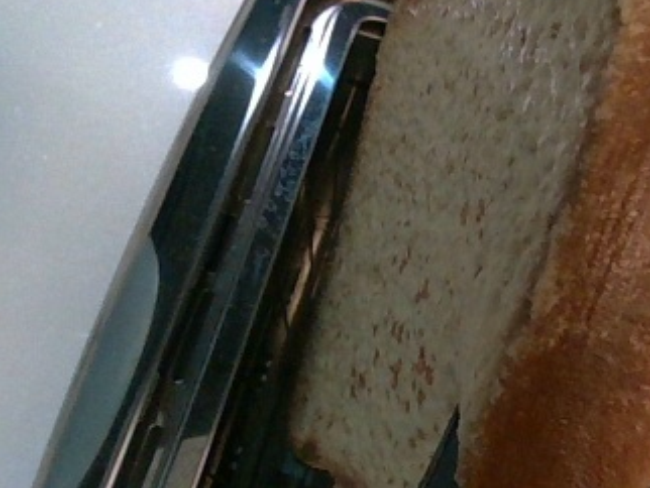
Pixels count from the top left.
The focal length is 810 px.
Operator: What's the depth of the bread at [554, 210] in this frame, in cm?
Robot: 7.4 cm
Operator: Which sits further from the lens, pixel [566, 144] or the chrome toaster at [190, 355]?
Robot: the chrome toaster at [190, 355]
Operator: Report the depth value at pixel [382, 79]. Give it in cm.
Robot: 17.8 cm
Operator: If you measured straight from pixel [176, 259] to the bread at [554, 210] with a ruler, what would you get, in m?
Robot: 0.126 m
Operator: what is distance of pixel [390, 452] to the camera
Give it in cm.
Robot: 12.9 cm
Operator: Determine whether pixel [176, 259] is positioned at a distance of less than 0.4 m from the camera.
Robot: yes
